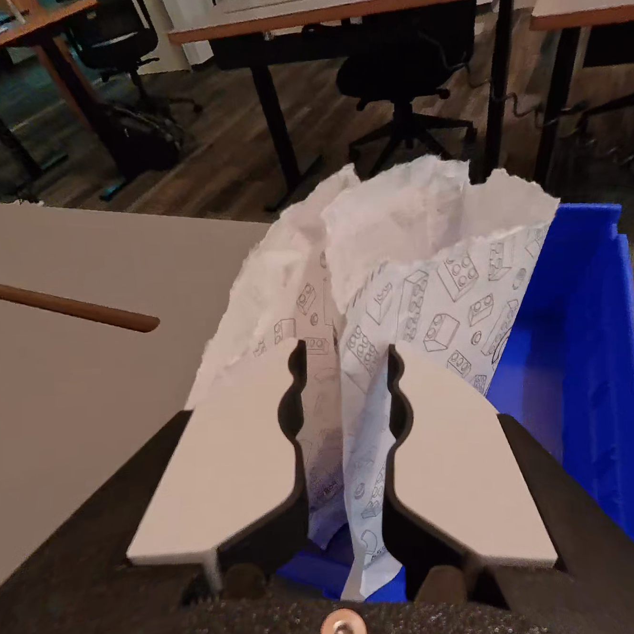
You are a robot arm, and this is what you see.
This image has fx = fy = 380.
Taking depth into account, what's the distance between the point at (584, 525) and the point at (115, 388)?
Answer:
about 356 mm
Taking depth into account, what's the distance between the point at (63, 116) and the point at (110, 95)?
Answer:
about 575 mm
Taking depth into account, what's the distance between the point at (287, 114) and the point at (430, 199)?
Answer:
about 3174 mm
